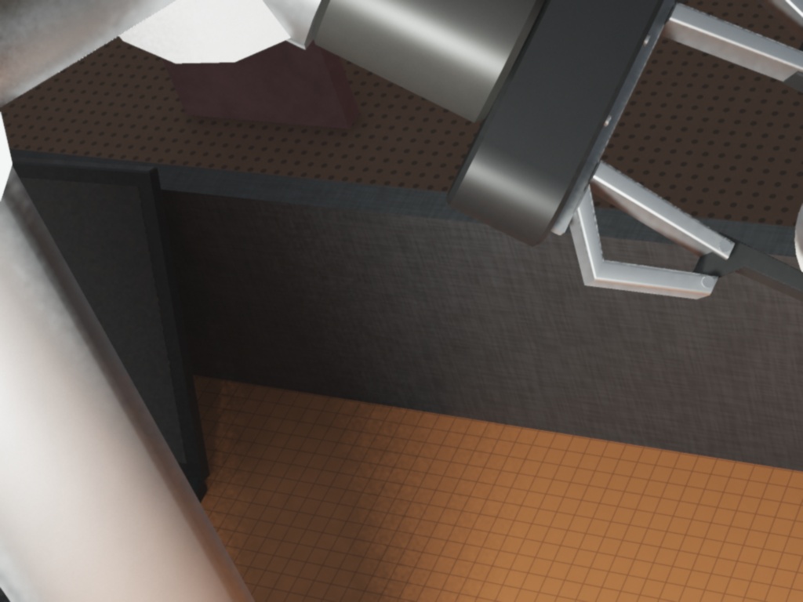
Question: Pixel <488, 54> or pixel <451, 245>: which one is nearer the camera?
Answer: pixel <488, 54>

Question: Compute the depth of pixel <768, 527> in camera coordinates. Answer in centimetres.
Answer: 103.7cm

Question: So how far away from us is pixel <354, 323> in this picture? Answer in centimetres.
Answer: 112.9cm

